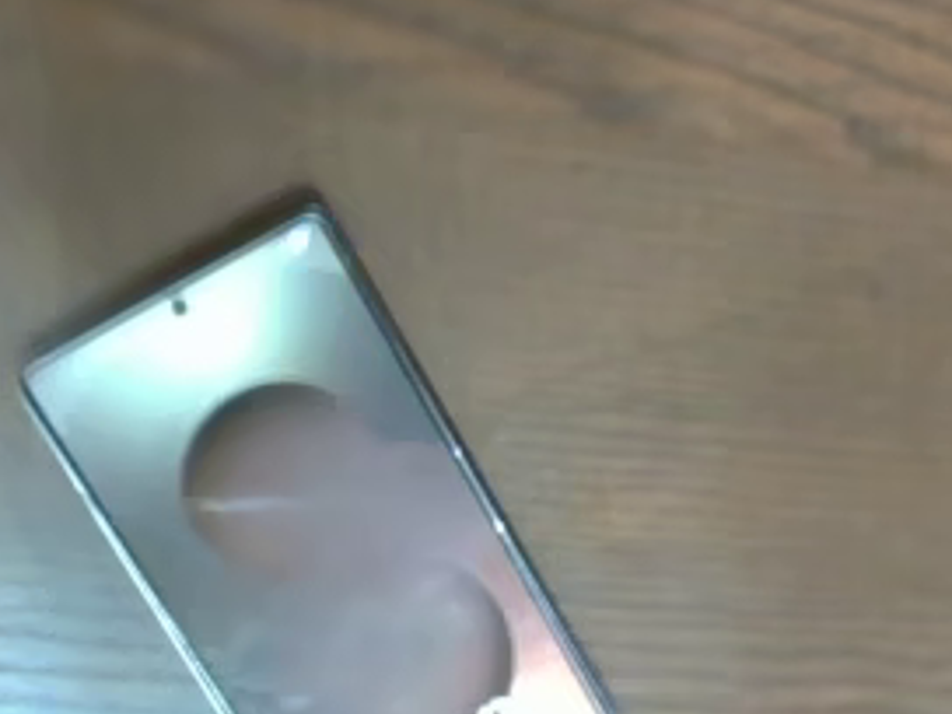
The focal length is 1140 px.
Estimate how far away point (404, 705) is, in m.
0.272
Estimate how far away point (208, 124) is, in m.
0.264
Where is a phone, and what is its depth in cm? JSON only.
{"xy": [236, 407], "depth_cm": 25.8}
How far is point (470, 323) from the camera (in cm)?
28.5
